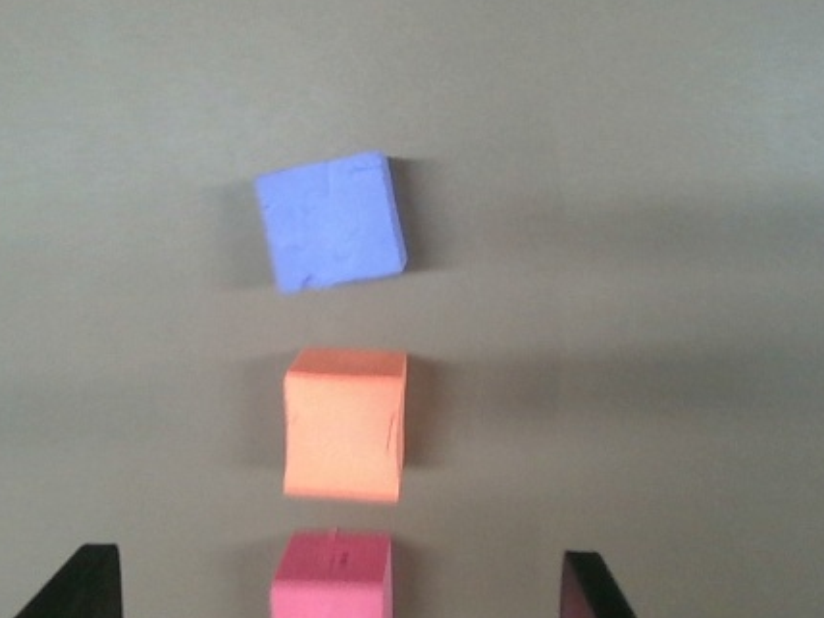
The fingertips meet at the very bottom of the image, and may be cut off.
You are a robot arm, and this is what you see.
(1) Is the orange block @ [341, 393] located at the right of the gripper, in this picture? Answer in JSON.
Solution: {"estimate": false}
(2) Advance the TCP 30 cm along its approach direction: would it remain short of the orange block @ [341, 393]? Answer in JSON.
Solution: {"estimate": false}
